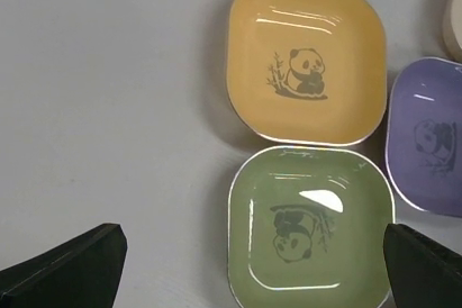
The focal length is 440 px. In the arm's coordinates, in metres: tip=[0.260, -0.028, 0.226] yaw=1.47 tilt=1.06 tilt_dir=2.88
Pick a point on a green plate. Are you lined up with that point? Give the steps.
Green plate: at (309, 236)
Where the gripper would land if lowered vertically: (189, 245)
Error right in the picture ≈ 0.103 m
Error up in the picture ≈ 0.007 m
Picture right, in the arm's axes = (cos(yaw), sin(yaw)) = (cos(1.47), sin(1.47)) = (0.101, 0.995)
Picture up, in the arm's axes = (-sin(yaw), cos(yaw)) = (-0.995, 0.101)
Move = error right × picture right + error up × picture up = 0.103 × (0.101, 0.995) + 0.007 × (-0.995, 0.101) = (0.003, 0.103) m
Goal = tip + move = (0.260, -0.028) + (0.003, 0.103) = (0.263, 0.075) m
Distance to move = √(0.003² + 0.103²) = 0.103 m
Lined up (within 0.02 m)? 0.103 ≥ 0.02, so no
